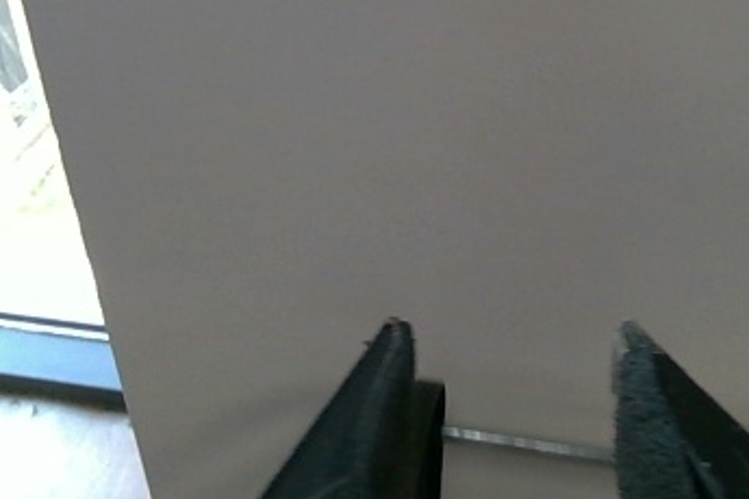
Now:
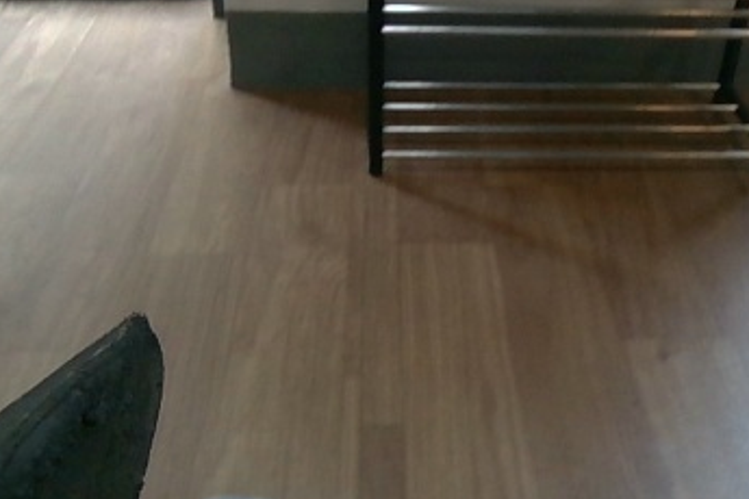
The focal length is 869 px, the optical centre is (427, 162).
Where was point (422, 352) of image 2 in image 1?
out of view
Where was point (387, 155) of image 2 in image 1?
hidden
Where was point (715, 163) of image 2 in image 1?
hidden
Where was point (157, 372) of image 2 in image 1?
on the gripper
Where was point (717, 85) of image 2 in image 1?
hidden
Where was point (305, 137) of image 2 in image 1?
hidden
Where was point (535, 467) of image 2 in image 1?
out of view
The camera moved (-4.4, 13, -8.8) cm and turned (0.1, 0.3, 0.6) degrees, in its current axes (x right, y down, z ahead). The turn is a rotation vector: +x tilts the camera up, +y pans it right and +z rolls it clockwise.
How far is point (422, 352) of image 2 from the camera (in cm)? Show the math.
Match in image 1: out of view, so can't triangulate
Estimated depth ≈ 78.6 cm
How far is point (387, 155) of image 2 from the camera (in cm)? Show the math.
Match in image 1: hidden, so can't triangulate
Estimated depth ≈ 106.6 cm
